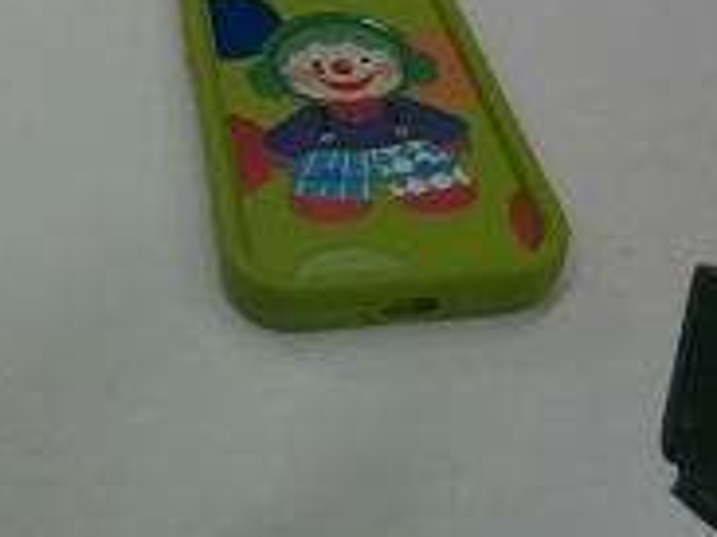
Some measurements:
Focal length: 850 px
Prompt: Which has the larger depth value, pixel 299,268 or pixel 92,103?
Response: pixel 92,103

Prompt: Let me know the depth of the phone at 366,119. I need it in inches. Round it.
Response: 8

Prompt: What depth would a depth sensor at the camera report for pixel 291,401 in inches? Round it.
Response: 7

